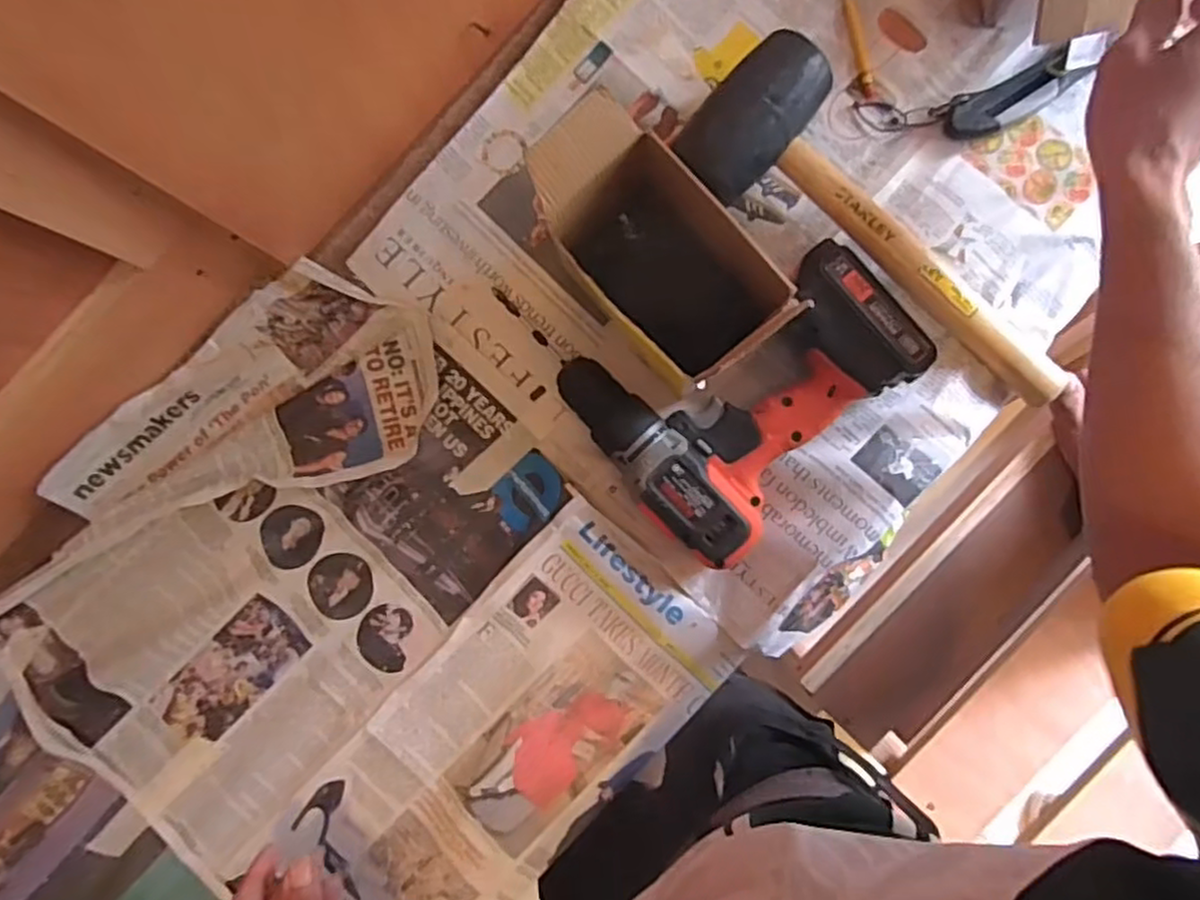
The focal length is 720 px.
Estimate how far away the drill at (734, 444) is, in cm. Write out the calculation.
Edges: (632, 486), (873, 273)
True span parallel to the image plane ≈ 23.6 cm
Span in the image = √((873 - 632)² + (486 - 273)²) = 322 px
Depth = focal length × true span / span in the image = 720 × 23.6 / 322 = 52.8 cm
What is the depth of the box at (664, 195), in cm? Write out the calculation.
Edges: (545, 134), (748, 354)
True span parallel to the image plane ≈ 21.3 cm
Span in the image = √((748 - 545)² + (354 - 134)²) = 299 px
Depth = focal length × true span / span in the image = 720 × 21.3 / 299 = 51.3 cm
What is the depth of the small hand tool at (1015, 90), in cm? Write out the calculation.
Edges: (948, 137), (1099, 59)
True span parallel to the image plane ≈ 13.0 cm
Span in the image = √((1099 - 948)² + (137 - 59)²) = 170 px
Depth = focal length × true span / span in the image = 720 × 13.0 / 170 = 55.1 cm
